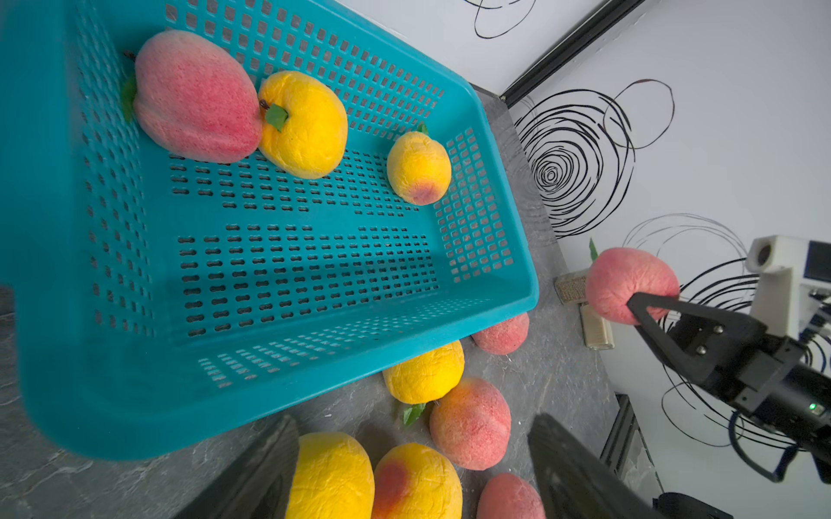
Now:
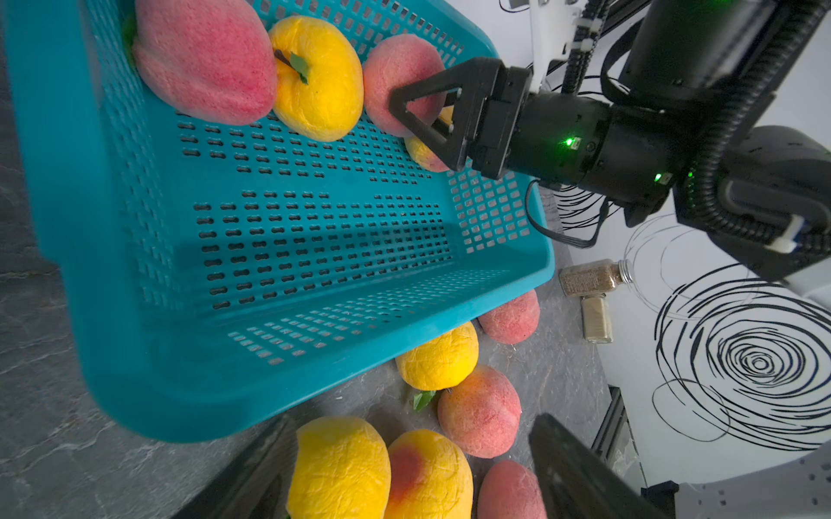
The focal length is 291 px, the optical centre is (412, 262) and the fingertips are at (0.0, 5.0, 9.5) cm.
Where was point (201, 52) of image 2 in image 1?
[190, 104]
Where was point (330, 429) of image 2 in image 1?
[311, 444]
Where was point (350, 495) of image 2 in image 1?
[329, 507]
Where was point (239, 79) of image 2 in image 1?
[225, 124]
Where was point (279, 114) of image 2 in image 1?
[267, 155]
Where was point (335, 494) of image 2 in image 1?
[315, 506]
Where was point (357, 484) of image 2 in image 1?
[336, 496]
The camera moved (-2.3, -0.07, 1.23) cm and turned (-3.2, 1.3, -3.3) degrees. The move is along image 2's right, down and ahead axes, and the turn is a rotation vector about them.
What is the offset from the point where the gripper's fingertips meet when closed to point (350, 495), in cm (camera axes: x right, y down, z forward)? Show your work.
In image 1: (329, 507)
Lens distortion: small
With the camera's turn undone = (329, 507) rotated by (3.2, -1.3, 3.3) degrees = (313, 477)
Parallax in x = 313 − 350 = -37 px
Pixels from centre = 313 − 412 = -99 px
Depth = (focal length × move right − pixels from centre × move ahead) / parallax = (291 × (-2.3) − (-99) × 1.23) / (-37) = (-669.3 − (-121.77)) / (-37) = -547.53 / (-37) = 14.8 cm
Right of the camera ≈ -3.2 cm
Down from the camera ≈ 11.2 cm
Offset = (right, down, depth) − fingertips = (-3.2, 11.2, 14.8) − (0.0, 5.0, 9.5) = (-3.2, 6.2, 5.3) cm
Between the fingers? no
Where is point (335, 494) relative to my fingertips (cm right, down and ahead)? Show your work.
In image 1: (315, 506)
Lens distortion: small
With the camera's turn undone = (315, 506) rotated by (3.2, -1.3, 3.3) degrees = (299, 476)
Parallax in x = 299 − 335 = -36 px
Pixels from centre = 299 − 412 = -113 px
Depth = (focal length × move right − pixels from centre × move ahead) / parallax = (291 × (-2.3) − (-113) × 1.23) / (-36) = (-669.3 − (-138.99)) / (-36) = -530.31 / (-36) = 14.7 cm
Right of the camera ≈ -3.9 cm
Down from the camera ≈ 11.0 cm
Offset = (right, down, depth) − fingertips = (-3.9, 11.0, 14.7) − (0.0, 5.0, 9.5) = (-3.9, 6.0, 5.2) cm
Between the fingers? no
